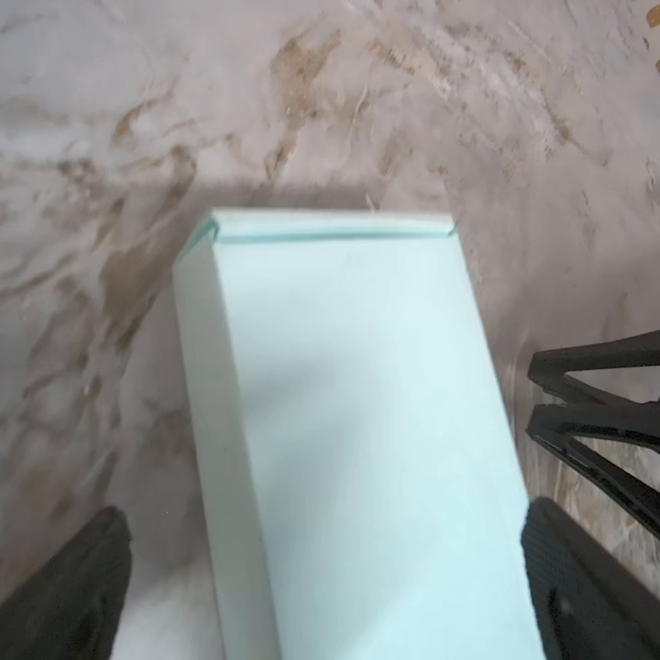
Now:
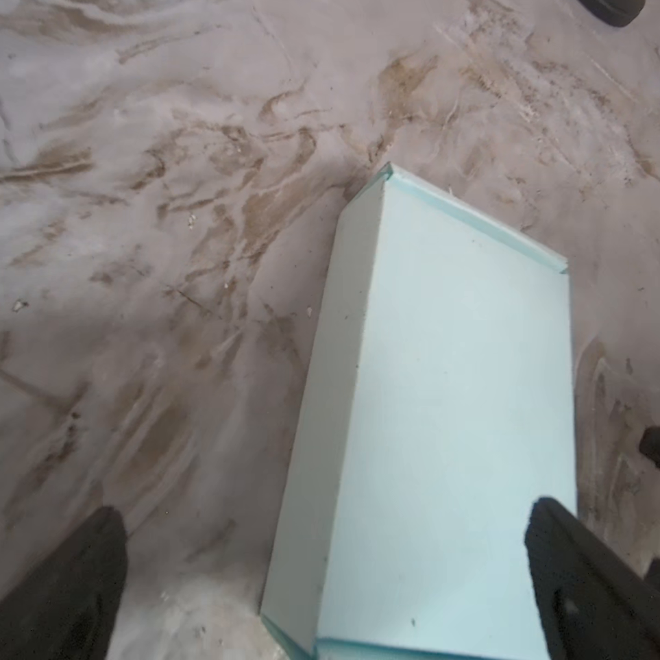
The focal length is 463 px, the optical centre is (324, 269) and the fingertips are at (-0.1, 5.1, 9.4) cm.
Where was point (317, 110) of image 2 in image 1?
[194, 120]
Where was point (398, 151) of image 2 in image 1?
[302, 159]
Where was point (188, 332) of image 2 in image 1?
[35, 470]
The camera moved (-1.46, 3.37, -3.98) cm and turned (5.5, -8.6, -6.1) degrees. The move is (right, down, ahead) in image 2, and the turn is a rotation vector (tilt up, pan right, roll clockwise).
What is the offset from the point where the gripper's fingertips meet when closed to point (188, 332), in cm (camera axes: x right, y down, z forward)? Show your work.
Same point in image 1: (35, 470)
Lens distortion: small
Corrected for the turn = (35, 470) rotated by (-5.5, 8.6, 6.1) degrees = (94, 478)
Disparity in y = 478 − 332 = 146 px
Pixels from centre = 478 − 269 = 209 px
Depth = (focal length × move down − pixels from centre × move ahead) ÷ disparity = (463 × 3.37 − 209 × (-3.98)) ÷ 146 = (1560.31 − (-831.82)) ÷ 146 = 2392.13 ÷ 146 = 16.4 cm
Right of the camera = (x − centre x) × depth ÷ focal length = (188 − 324) × 16.4 ÷ 463 = -4.8 cm
Down from the camera = (y − centre y) × depth ÷ focal length = (332 − 269) × 16.4 ÷ 463 = 2.2 cm
From the fingertips = (right, down, depth) − fingertips = (-4.8, 2.2, 16.4) − (-0.1, 5.1, 9.4) = (-4.7, -2.9, 7.0) cm
Between the fingers? no
